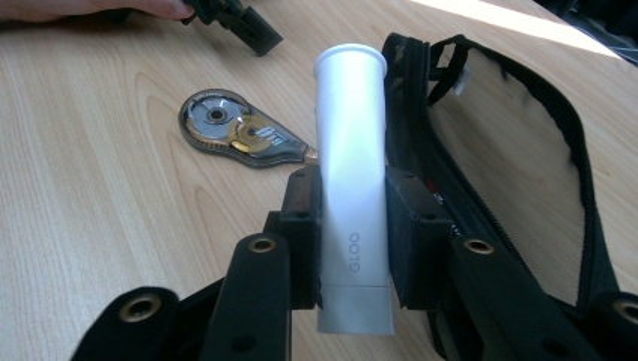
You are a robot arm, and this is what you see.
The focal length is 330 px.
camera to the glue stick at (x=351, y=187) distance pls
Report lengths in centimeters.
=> Close to 9.9 centimeters.
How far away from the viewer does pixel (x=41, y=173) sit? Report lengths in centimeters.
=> That's 19.5 centimeters.
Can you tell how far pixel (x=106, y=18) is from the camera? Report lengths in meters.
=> Pixel (x=106, y=18) sits about 0.279 meters away.
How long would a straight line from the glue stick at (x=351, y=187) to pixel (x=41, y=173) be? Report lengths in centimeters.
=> Around 20.1 centimeters.
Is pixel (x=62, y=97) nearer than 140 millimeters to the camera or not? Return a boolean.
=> False
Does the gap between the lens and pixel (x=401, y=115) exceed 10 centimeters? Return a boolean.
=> True
